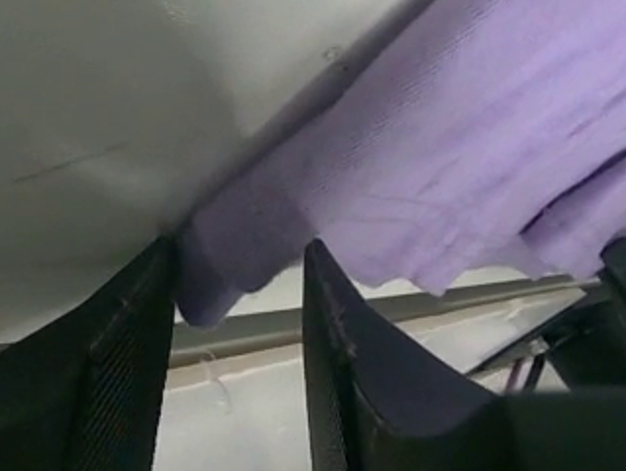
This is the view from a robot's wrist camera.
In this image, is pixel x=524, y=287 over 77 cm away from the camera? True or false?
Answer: false
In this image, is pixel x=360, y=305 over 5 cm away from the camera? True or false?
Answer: true
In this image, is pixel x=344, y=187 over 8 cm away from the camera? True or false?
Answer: true
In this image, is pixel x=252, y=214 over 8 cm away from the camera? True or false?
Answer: true
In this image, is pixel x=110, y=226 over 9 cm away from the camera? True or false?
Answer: true
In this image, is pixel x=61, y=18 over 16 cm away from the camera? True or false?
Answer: false
